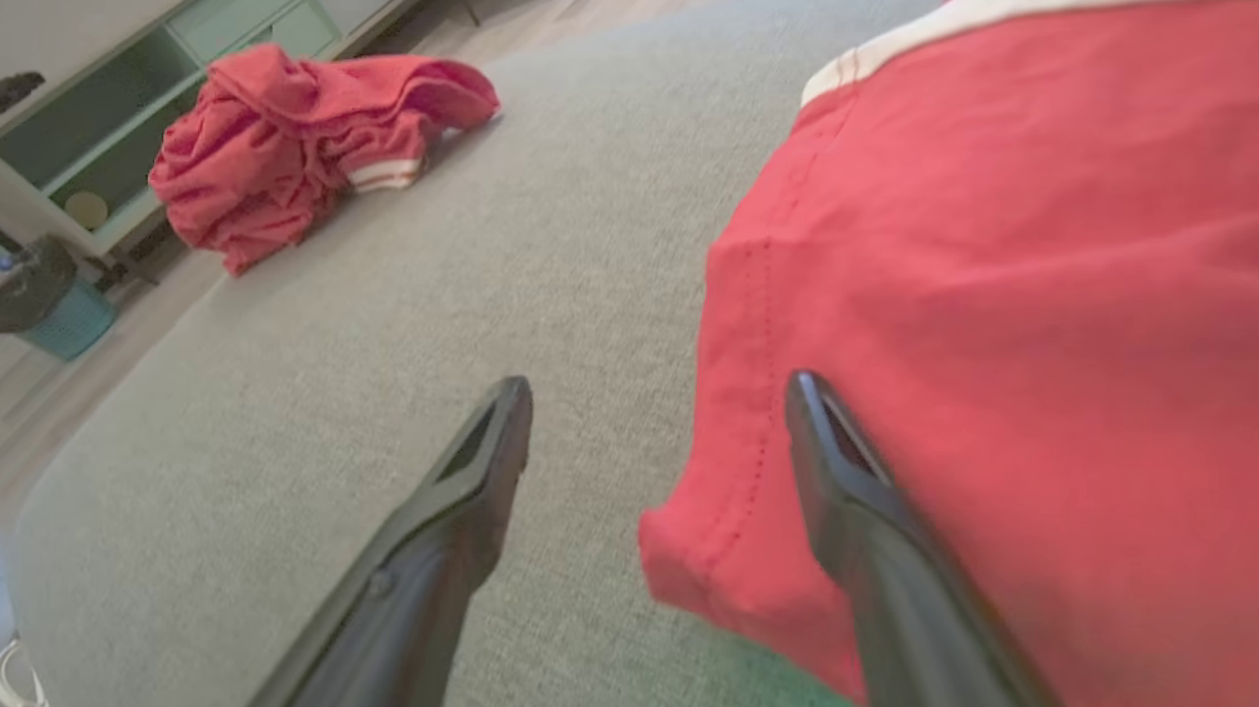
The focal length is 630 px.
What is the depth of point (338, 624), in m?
0.07
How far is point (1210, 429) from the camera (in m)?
0.07
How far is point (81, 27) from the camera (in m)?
1.72
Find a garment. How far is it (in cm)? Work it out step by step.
Position in the image: (302, 127)
Edge pixels: (163, 201), (432, 59)
Apparent size = sqrt((432 - 163)^2 + (201 - 59)^2) = 304 px
Actual size: about 17.1 cm
Distance from the camera = focal length * actual size / apparent size = 630 * 17.1 / 304 = 35.4 cm
